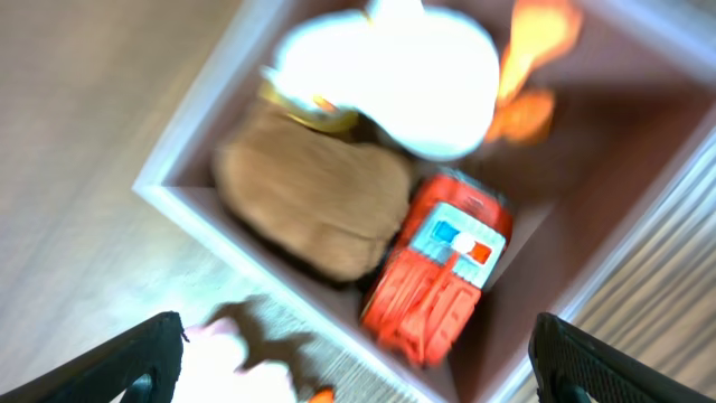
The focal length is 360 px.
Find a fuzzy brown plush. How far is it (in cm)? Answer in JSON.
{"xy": [314, 188], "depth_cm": 19.0}
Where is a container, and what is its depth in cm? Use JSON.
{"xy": [583, 183], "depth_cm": 22.7}
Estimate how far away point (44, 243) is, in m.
0.293
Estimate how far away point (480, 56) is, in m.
0.190
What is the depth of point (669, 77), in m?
0.171
